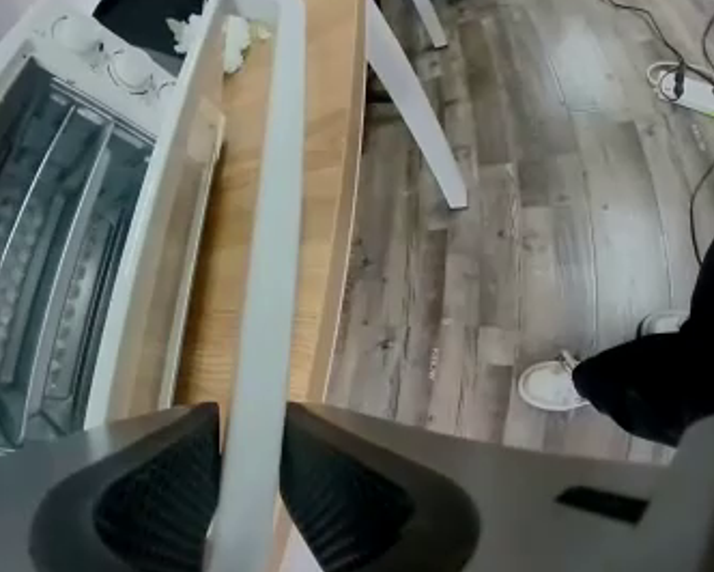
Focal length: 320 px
> Can you tell me whether the spot at pixel x=123, y=82 or the spot at pixel x=497, y=422 is closer to the camera? Answer in a sentence.
The spot at pixel x=123, y=82 is closest.
> Please compute the straight-line distance between the spot at pixel x=123, y=82 and the spot at pixel x=465, y=411. (Unit: centimetres) Tell me briefly.
roughly 100.4cm
> distance the spot at pixel x=448, y=52 and the spot at pixel x=164, y=18
(Unit: centimetres) Answer in a sentence.
That's roughly 110.0cm.
> So which is further, the spot at pixel x=136, y=59 or the spot at pixel x=439, y=338? Answer in a sentence.
The spot at pixel x=439, y=338 is further away.
